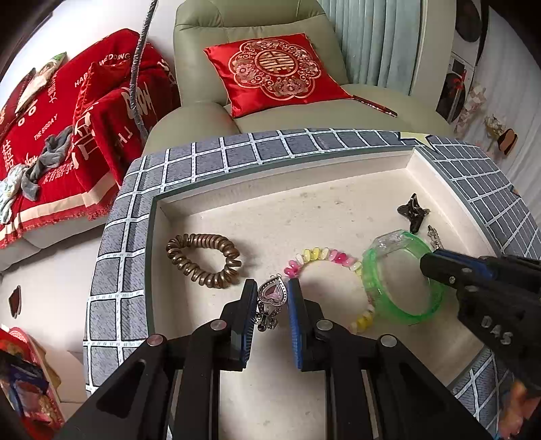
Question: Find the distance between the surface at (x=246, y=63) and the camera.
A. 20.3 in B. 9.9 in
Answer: A

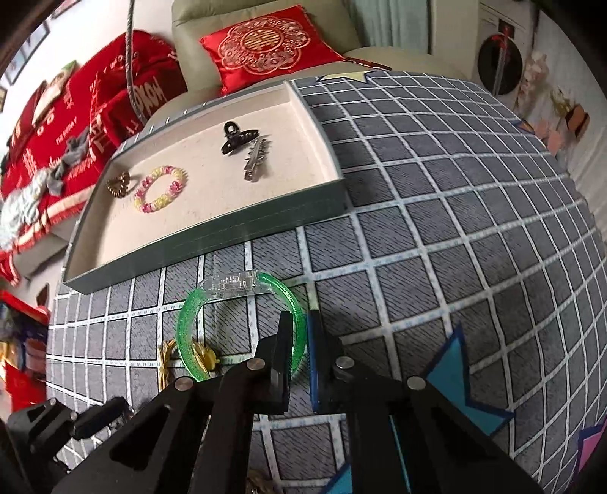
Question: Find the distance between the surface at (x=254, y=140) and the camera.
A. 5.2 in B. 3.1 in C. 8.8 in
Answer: C

